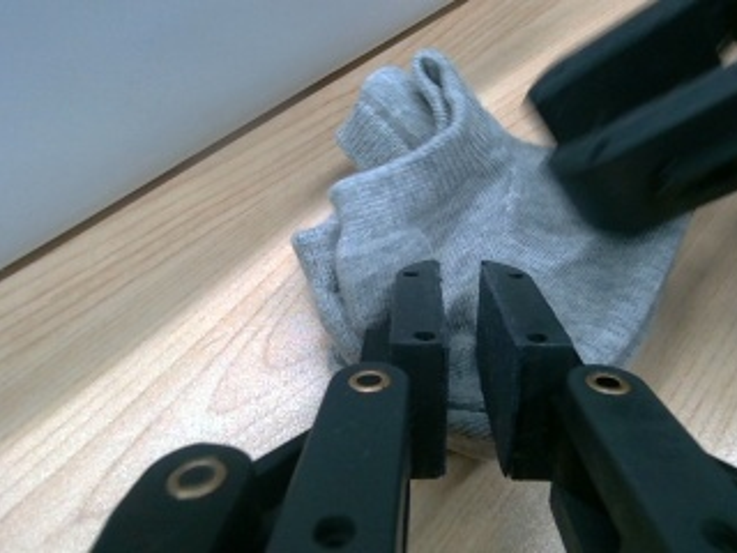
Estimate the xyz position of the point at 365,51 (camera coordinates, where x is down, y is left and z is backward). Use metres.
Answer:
(-0.084, 0.001, -0.187)

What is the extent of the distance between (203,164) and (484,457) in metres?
0.12

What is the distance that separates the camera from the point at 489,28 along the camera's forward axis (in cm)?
20.2

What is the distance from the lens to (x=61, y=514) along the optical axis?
4.19 inches

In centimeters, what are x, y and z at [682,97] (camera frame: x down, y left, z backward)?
(-3.4, -6.0, -9.0)

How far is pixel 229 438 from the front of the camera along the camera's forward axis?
113 millimetres

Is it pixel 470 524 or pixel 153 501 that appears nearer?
pixel 153 501

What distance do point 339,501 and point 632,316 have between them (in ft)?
0.29

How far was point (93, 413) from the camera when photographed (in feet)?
0.39

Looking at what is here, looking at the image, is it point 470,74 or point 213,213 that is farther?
point 470,74

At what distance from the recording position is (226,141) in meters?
0.17

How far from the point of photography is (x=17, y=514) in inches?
4.22

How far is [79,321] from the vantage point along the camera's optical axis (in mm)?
133

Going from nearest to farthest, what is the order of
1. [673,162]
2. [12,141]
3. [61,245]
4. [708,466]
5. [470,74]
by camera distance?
[708,466]
[673,162]
[12,141]
[61,245]
[470,74]

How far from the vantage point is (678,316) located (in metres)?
0.12

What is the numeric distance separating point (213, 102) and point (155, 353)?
2.98 inches

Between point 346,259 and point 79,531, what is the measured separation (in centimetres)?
7.7

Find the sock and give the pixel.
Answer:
[475,197]
